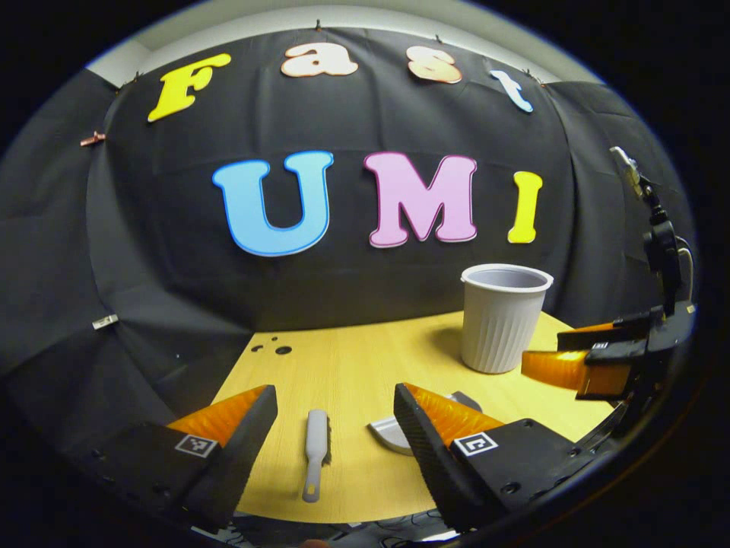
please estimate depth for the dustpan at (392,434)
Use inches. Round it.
14 in

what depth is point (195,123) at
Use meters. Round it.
0.45 m

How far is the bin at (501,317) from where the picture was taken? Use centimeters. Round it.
45 cm

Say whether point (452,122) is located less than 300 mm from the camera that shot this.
no

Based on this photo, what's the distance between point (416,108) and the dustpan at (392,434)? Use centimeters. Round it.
92 cm

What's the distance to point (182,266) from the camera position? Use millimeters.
608 mm

